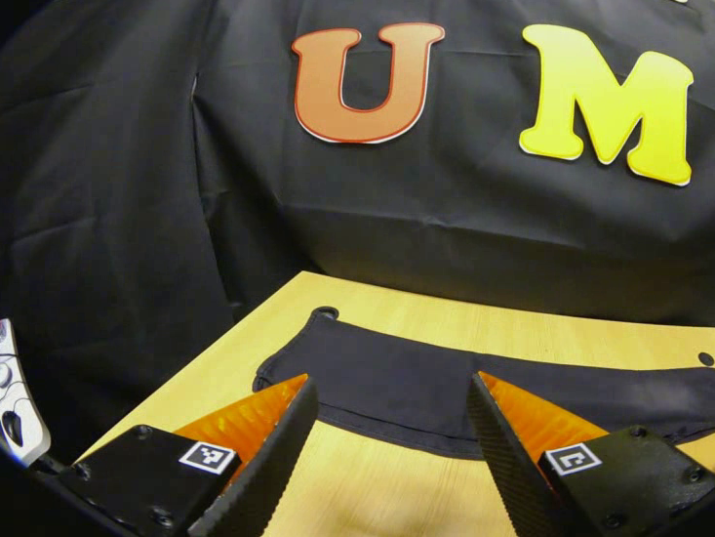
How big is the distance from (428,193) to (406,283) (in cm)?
22.8

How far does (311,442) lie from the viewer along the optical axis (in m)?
0.332

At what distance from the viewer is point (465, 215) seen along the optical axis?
20.95 inches

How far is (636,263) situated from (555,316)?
0.723 feet

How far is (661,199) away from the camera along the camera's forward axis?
13.38 inches

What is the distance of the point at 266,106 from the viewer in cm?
58.9

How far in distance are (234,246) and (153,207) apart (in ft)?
0.841

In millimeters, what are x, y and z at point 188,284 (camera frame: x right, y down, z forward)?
(-464, 52, 767)

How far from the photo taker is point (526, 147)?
427 mm

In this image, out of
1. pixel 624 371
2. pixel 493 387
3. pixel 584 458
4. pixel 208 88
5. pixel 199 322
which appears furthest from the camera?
pixel 199 322

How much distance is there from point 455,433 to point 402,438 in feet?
0.220

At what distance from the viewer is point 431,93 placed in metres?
0.462

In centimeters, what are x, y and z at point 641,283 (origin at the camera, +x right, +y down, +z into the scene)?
(56.8, 4.1, 43.8)

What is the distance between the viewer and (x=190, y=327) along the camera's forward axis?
796mm

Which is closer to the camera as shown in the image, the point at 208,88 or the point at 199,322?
the point at 208,88

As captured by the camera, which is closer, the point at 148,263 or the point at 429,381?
the point at 429,381

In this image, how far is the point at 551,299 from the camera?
1.798ft
